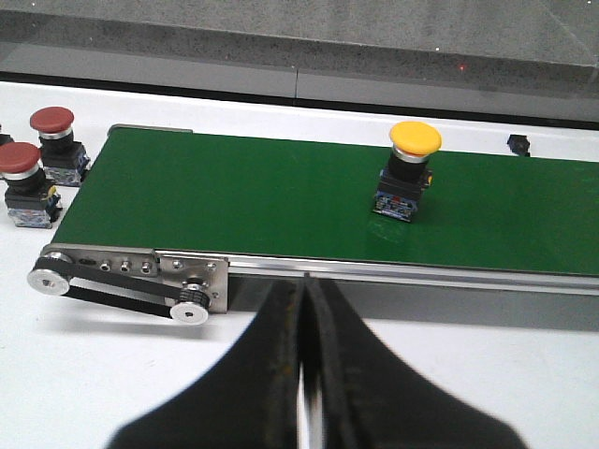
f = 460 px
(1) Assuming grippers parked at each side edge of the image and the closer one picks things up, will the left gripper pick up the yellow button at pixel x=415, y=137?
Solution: No.
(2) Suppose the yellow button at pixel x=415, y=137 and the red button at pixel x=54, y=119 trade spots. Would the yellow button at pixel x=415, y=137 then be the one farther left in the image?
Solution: Yes.
